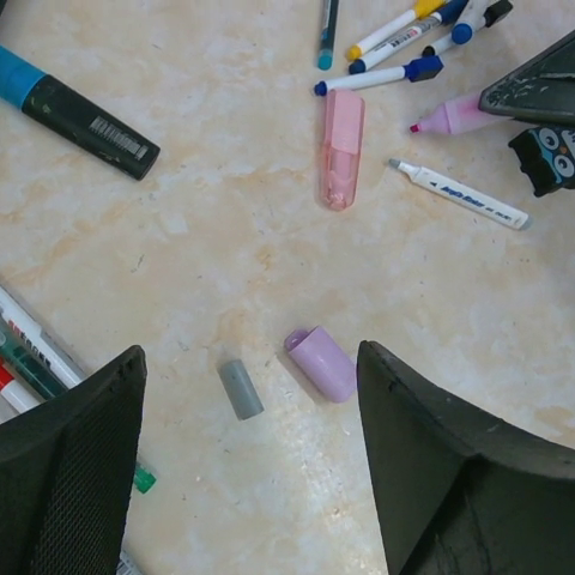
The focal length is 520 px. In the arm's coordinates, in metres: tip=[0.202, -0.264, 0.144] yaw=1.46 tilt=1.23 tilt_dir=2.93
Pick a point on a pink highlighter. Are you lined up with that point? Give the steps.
Pink highlighter: at (346, 108)
Going straight down, the gripper lands at: (183, 407)
Gap right in the picture ≈ 0.094 m
Gap up in the picture ≈ 0.193 m
Picture right, in the arm's axes = (cos(yaw), sin(yaw)) = (cos(1.46), sin(1.46)) = (0.111, 0.994)
Picture up, in the arm's axes = (-sin(yaw), cos(yaw)) = (-0.994, 0.111)
Move = gap right * picture right + gap up * picture up = 0.094 * (0.111, 0.994) + 0.193 * (-0.994, 0.111) = (-0.181, 0.115) m
Target = tip + move = (0.202, -0.264) + (-0.181, 0.115) = (0.021, -0.149) m
Length of the move = sqrt((-0.181)^2 + 0.115^2) = 0.214 m
Lined up (within 0.02 m)? 0.214 >= 0.02, so no
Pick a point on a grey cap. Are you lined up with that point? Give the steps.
Grey cap: at (237, 383)
Going straight down, the gripper lands at: (183, 407)
Gap right in the picture ≈ 0.026 m
Gap up in the picture ≈ 0.012 m
Picture right, in the arm's axes = (cos(yaw), sin(yaw)) = (cos(1.46), sin(1.46)) = (0.111, 0.994)
Picture up, in the arm's axes = (-sin(yaw), cos(yaw)) = (-0.994, 0.111)
Move = gap right * picture right + gap up * picture up = 0.026 * (0.111, 0.994) + 0.012 * (-0.994, 0.111) = (-0.009, 0.027) m
Target = tip + move = (0.202, -0.264) + (-0.009, 0.027) = (0.193, -0.237) m
Length of the move = sqrt((-0.009)^2 + 0.027^2) = 0.028 m
Lined up (within 0.02 m)? 0.028 >= 0.02, so no
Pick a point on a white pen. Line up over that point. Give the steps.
White pen: at (473, 200)
Going straight down, the gripper lands at: (183, 407)
Gap right in the picture ≈ 0.188 m
Gap up in the picture ≈ 0.143 m
Picture right, in the arm's axes = (cos(yaw), sin(yaw)) = (cos(1.46), sin(1.46)) = (0.111, 0.994)
Picture up, in the arm's axes = (-sin(yaw), cos(yaw)) = (-0.994, 0.111)
Move = gap right * picture right + gap up * picture up = 0.188 * (0.111, 0.994) + 0.143 * (-0.994, 0.111) = (-0.121, 0.203) m
Target = tip + move = (0.202, -0.264) + (-0.121, 0.203) = (0.081, -0.061) m
Length of the move = sqrt((-0.121)^2 + 0.203^2) = 0.236 m
Lined up to begin with (within 0.02 m)? 0.236 >= 0.02, so no
